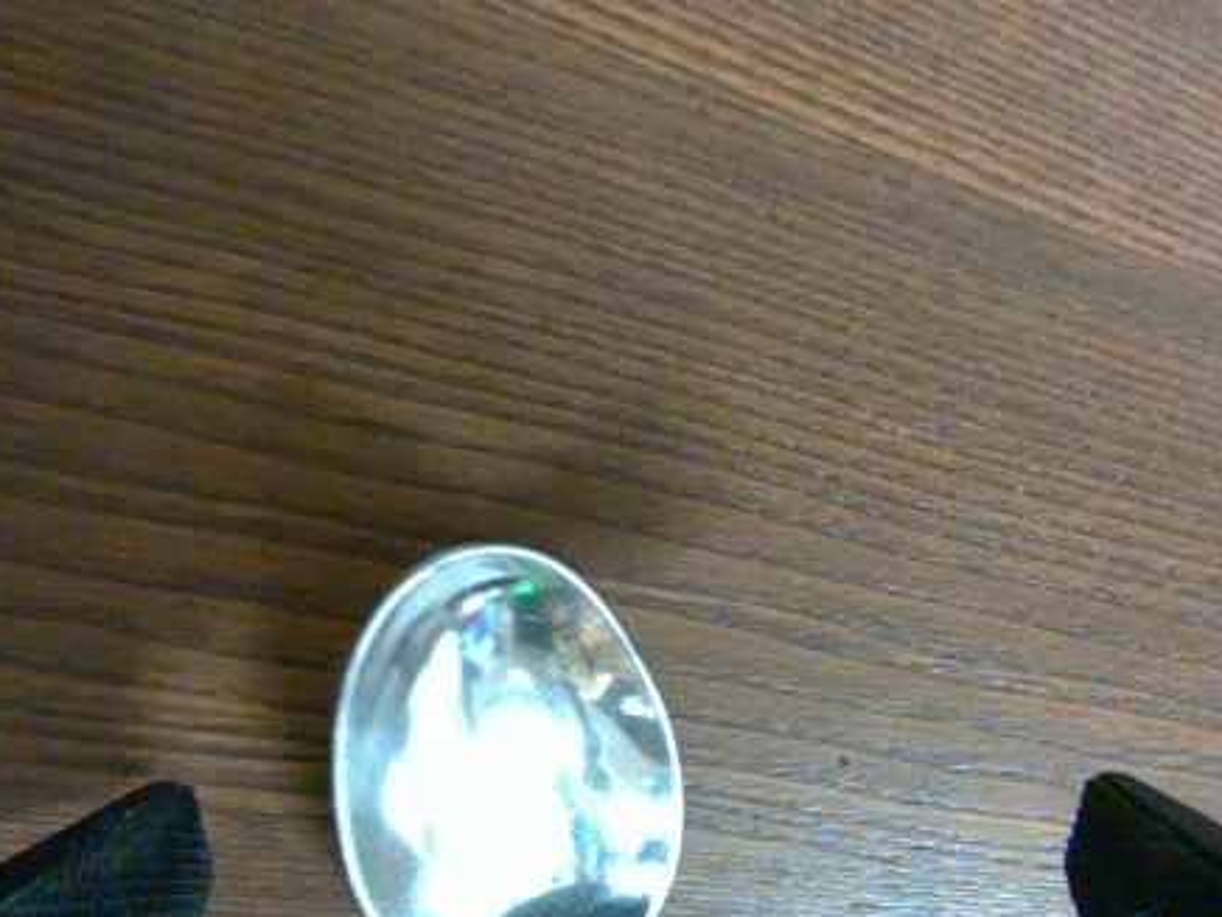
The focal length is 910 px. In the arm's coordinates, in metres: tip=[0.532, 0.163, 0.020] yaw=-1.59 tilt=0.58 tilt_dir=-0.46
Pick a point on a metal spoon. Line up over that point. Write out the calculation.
Metal spoon: at (508, 758)
Spot straight below the gripper: (599, 790)
Gap right in the image ≈ -0.011 m
Gap up in the image ≈ 0.005 m
Image right, in the arm's axes = (cos(yaw), sin(yaw)) = (cos(-1.59), sin(-1.59)) = (-0.019, -1.000)
Image up, in the arm's axes = (-sin(yaw), cos(yaw)) = (1.000, -0.019)
Move = gap right × image right + gap up × image up = -0.011 × (-0.019, -1.000) + 0.005 × (1.000, -0.019) = (0.005, 0.011) m
Target = tip + move = (0.532, 0.163) + (0.005, 0.011) = (0.537, 0.174) m
Length of the move = √(0.005² + 0.011²) = 0.012 m
Lined up already (within 0.02 m)? 0.012 < 0.02, so yes
